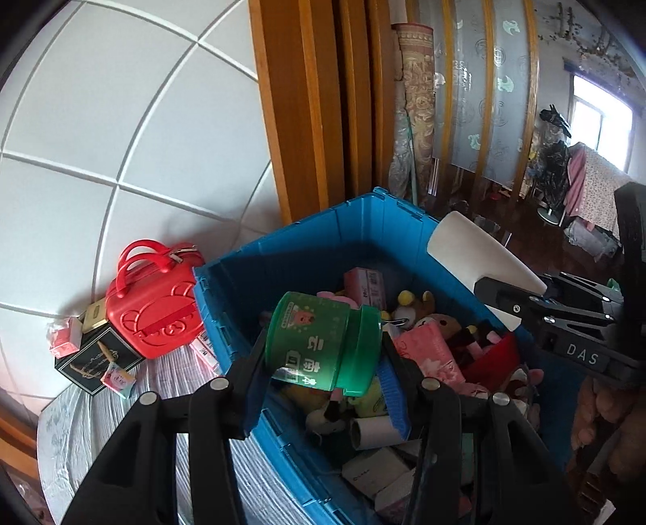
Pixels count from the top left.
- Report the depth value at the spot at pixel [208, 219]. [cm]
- 68.6 centimetres
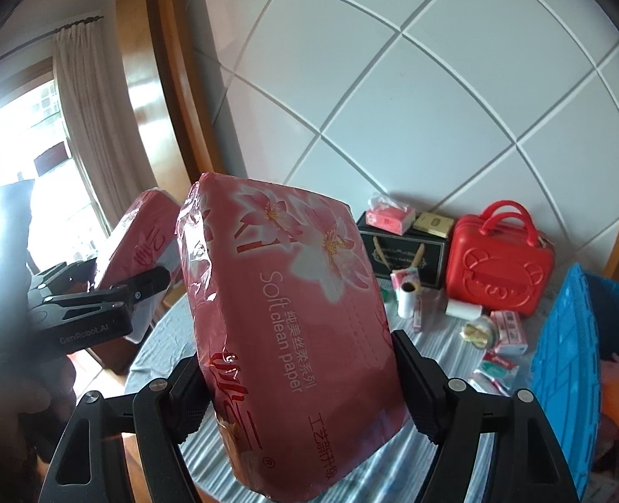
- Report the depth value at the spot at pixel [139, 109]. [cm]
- 86.5 centimetres
